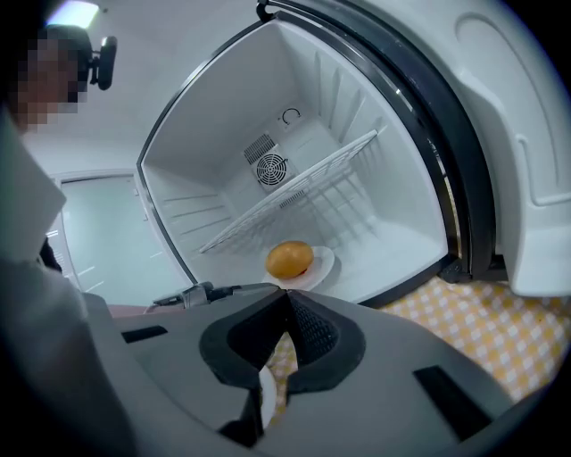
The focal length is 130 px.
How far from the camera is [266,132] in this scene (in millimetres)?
330

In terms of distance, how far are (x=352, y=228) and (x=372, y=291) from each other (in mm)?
208

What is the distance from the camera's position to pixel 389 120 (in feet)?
0.338

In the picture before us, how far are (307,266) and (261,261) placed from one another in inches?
8.79

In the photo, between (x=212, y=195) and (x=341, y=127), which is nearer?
(x=341, y=127)

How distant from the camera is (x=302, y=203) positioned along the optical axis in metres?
0.363

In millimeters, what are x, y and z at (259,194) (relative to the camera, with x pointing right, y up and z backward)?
(-80, 91, -378)

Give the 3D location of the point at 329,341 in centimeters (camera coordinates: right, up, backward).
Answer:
(2.3, -6.1, -5.7)

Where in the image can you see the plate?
[324,264]

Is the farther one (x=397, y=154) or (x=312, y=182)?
(x=312, y=182)

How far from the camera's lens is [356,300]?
0.535 feet

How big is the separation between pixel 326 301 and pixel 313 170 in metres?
0.149

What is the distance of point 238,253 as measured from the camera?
0.351 m

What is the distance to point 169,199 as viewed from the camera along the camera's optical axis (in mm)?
234

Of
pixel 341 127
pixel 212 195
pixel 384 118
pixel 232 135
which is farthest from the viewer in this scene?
pixel 212 195

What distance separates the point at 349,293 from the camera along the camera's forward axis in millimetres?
180

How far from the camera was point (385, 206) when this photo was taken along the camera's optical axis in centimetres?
23.9

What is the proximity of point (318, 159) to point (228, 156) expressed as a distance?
26.5 cm
